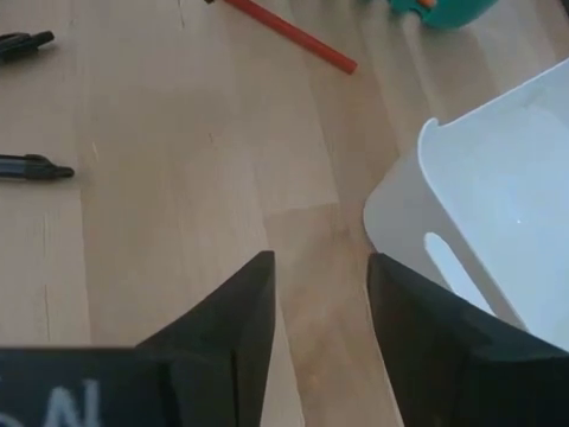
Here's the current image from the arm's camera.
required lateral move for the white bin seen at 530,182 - right
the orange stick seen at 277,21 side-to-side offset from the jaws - 17 millimetres left
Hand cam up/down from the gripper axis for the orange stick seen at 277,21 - up
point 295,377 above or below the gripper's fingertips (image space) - below
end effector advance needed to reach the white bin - 152 millimetres
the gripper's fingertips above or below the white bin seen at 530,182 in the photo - below
